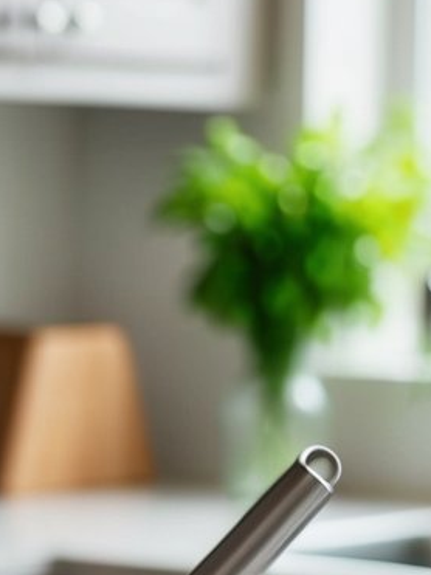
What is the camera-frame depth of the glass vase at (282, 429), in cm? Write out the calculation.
Edges: (247, 378), (247, 505)
Real size across the line of sight ~ 16.5 cm
Apparent size = 505 - 378 = 127 px
Focal length ~ 2380 px
Depth = focal length * real size / apparent size = 2380 * 16.5 / 127 = 309.2 cm
